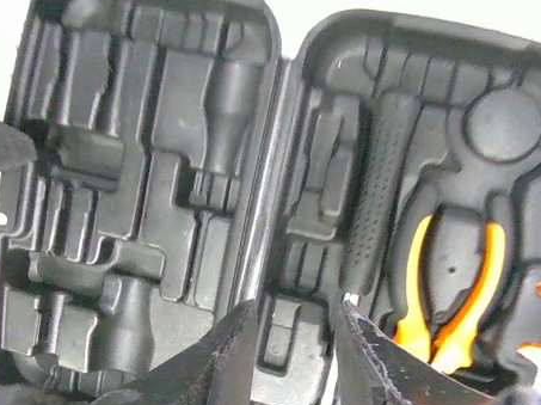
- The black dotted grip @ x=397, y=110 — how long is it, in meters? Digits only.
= 0.102
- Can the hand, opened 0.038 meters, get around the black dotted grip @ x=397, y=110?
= yes
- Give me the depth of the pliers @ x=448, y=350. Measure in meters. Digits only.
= 0.233
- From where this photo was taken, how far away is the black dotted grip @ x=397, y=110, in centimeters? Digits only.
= 23.1
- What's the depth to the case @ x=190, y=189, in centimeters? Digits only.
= 25.6
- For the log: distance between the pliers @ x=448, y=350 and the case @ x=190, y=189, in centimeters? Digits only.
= 16.0
